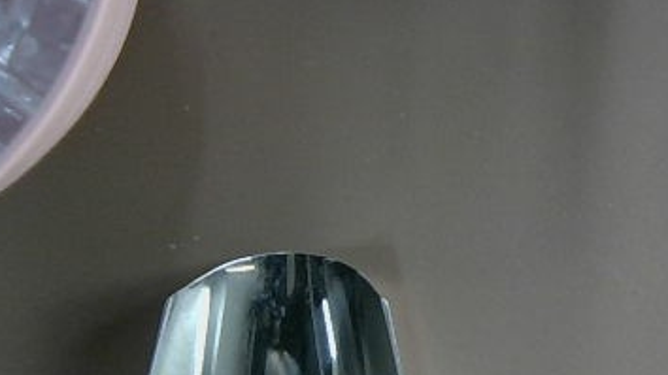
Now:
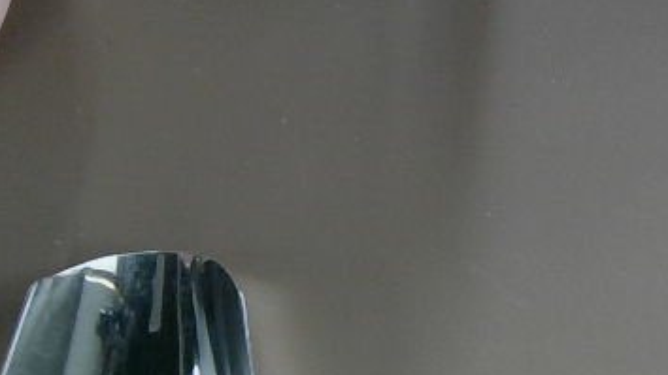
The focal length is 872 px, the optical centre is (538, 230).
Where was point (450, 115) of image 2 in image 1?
[571, 105]
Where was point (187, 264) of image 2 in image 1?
[316, 265]
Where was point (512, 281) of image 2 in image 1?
[635, 270]
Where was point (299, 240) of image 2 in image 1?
[423, 234]
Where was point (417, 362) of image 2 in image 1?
[545, 352]
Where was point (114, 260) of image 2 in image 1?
[241, 262]
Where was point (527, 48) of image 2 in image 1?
[647, 34]
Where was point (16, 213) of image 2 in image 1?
[129, 214]
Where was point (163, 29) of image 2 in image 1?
[273, 18]
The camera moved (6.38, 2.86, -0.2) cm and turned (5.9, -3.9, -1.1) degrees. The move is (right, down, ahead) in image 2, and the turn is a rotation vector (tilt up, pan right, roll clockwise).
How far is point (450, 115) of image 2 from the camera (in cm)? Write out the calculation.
In image 1: (571, 105)
Lens distortion: small
With the camera's turn undone = (571, 105) rotated by (-5.9, 3.9, 1.1) degrees = (632, 196)
Disparity in x = 632 − 450 = 182 px
Pixels from centre = 632 − 538 = 94 px
Depth = (focal length × move right − pixels from centre × move ahead) ÷ disparity = (872 × 6.38 − 94 × (-0.2)) ÷ 182 = (5563.36 − (-18.8)) ÷ 182 = 5582.16 ÷ 182 = 30.7 cm
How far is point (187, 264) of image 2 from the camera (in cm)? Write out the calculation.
In image 1: (316, 265)
Lens distortion: small
With the camera's turn undone = (316, 265) rotated by (-5.9, 3.9, 1.1) degrees = (375, 351)
Disparity in x = 375 − 187 = 188 px
Pixels from centre = 375 − 538 = -163 px
Depth = (focal length × move right − pixels from centre × move ahead) ÷ disparity = (872 × 6.38 − (-163) × (-0.2)) ÷ 188 = (5563.36 − 32.6) ÷ 188 = 5530.76 ÷ 188 = 29.4 cm
